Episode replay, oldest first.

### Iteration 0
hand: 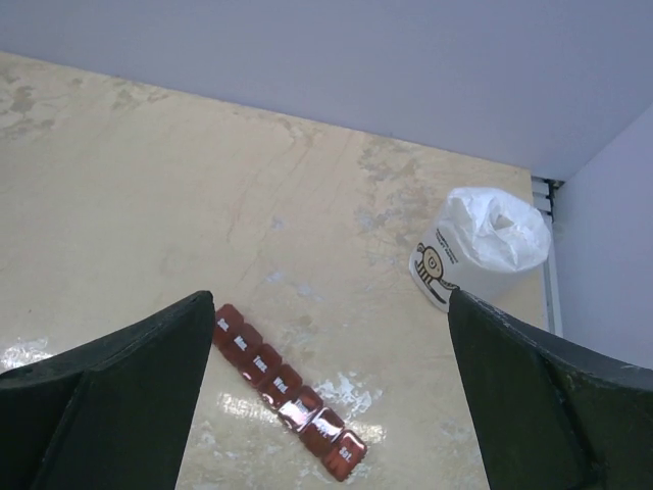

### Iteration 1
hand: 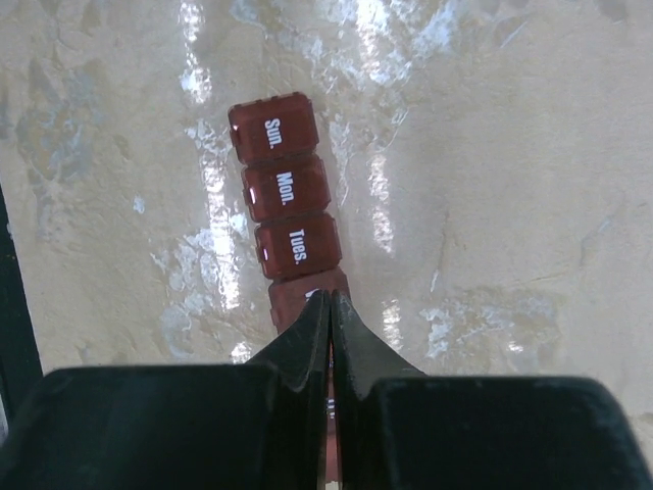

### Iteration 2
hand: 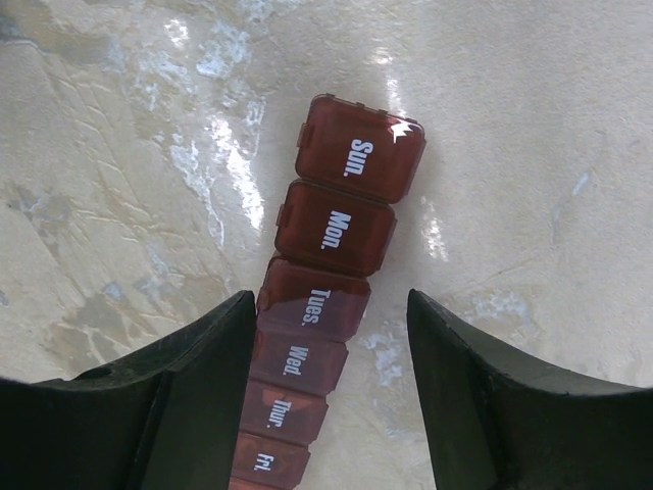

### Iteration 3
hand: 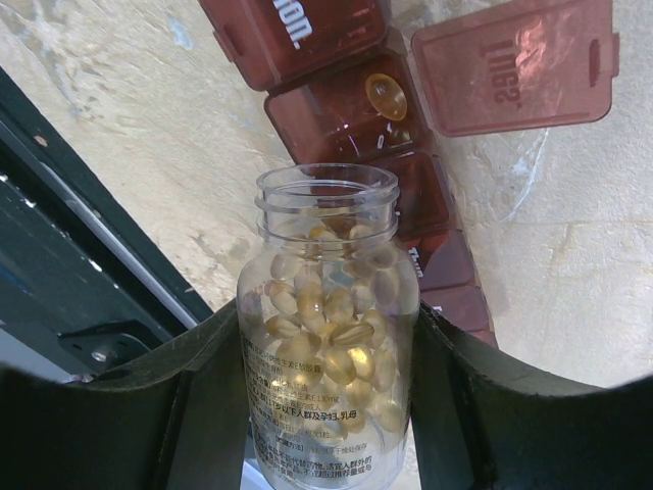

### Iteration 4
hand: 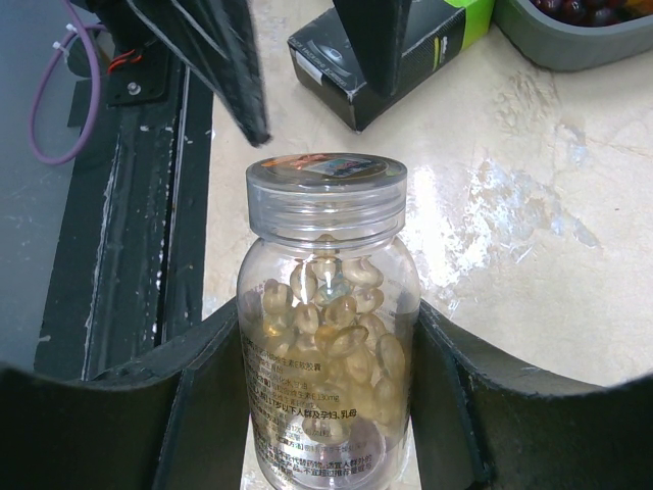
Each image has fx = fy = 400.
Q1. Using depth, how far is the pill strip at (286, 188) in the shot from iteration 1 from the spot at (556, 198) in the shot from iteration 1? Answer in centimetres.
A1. The pill strip at (286, 188) in the shot from iteration 1 and the spot at (556, 198) in the shot from iteration 1 are 14.7 centimeters apart.

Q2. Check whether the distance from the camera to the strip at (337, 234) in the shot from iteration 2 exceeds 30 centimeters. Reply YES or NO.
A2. NO

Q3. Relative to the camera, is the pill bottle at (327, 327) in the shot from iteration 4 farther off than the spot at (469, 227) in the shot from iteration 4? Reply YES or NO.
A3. NO

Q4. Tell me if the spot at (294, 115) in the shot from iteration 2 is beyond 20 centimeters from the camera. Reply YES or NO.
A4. NO

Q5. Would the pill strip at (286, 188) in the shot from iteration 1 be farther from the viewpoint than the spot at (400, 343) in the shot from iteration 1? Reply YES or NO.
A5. NO

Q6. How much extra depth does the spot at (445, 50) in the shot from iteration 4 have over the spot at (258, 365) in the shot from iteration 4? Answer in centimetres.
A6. Relative to the camera, the spot at (445, 50) in the shot from iteration 4 is deeper than the spot at (258, 365) in the shot from iteration 4 by 28.2 centimeters.

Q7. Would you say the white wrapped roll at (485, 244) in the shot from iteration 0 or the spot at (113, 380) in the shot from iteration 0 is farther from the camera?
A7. Between the spot at (113, 380) in the shot from iteration 0 and the white wrapped roll at (485, 244) in the shot from iteration 0, the one that lies farther from the camera is the white wrapped roll at (485, 244) in the shot from iteration 0.

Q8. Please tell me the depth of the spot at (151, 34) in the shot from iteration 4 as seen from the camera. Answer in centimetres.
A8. The distance between the lens and the spot at (151, 34) in the shot from iteration 4 is 45.0 centimeters.

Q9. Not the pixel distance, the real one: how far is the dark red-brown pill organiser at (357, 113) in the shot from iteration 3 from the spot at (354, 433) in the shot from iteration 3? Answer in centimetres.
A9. The segment joining the dark red-brown pill organiser at (357, 113) in the shot from iteration 3 and the spot at (354, 433) in the shot from iteration 3 has a length of 8.2 centimeters.

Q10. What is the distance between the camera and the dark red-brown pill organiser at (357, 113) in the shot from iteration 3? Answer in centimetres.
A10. The estimated depth of the dark red-brown pill organiser at (357, 113) in the shot from iteration 3 from the camera is 10.4 centimeters.

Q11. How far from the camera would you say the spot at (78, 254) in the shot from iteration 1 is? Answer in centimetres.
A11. From where the picture was taken, the spot at (78, 254) in the shot from iteration 1 is about 21.7 centimeters away.

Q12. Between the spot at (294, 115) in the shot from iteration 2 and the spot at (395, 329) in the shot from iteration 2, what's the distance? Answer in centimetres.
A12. The spot at (294, 115) in the shot from iteration 2 and the spot at (395, 329) in the shot from iteration 2 sit about 10.0 centimeters from each other.

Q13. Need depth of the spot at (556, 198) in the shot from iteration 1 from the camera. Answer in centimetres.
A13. The spot at (556, 198) in the shot from iteration 1 sits 21.8 centimeters from the camera.

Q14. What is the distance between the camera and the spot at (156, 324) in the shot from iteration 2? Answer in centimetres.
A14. The picture puts the spot at (156, 324) in the shot from iteration 2 at a depth of 18.3 centimeters.

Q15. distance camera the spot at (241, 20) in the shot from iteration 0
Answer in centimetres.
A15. The estimated depth of the spot at (241, 20) in the shot from iteration 0 from the camera is 46.6 centimeters.

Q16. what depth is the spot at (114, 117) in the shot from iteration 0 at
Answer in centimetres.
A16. The spot at (114, 117) in the shot from iteration 0 sits 53.0 centimeters from the camera.

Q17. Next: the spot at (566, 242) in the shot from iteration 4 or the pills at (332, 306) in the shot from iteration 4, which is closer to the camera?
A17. Looking at the spot at (566, 242) in the shot from iteration 4 and the pills at (332, 306) in the shot from iteration 4, what sits nearer the lens is the pills at (332, 306) in the shot from iteration 4.

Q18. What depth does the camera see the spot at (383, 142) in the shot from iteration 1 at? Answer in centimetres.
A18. Along the camera's viewing axis, the spot at (383, 142) in the shot from iteration 1 is 21.2 centimeters out.

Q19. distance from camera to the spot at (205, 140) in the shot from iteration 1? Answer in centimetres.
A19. The scene depth at the spot at (205, 140) in the shot from iteration 1 is 21.0 centimeters.

